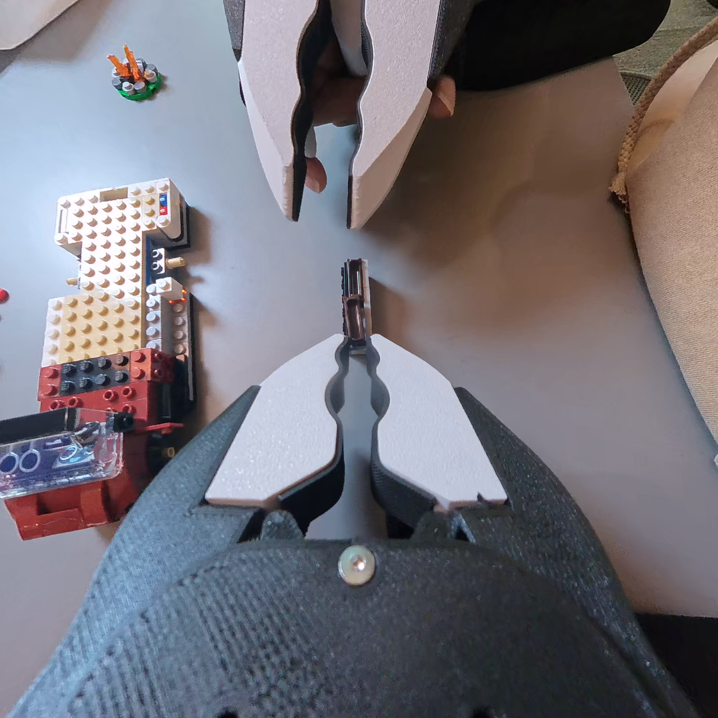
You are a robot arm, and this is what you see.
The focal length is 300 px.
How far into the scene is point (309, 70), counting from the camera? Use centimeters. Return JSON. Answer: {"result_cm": 12.2}
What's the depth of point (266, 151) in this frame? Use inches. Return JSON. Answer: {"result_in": 4.8}
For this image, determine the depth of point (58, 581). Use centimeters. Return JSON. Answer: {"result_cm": 13.9}
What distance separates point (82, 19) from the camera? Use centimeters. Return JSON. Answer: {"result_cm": 24.6}
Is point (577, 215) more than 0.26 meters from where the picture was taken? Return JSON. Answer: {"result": false}
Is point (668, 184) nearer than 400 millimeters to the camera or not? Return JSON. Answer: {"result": true}
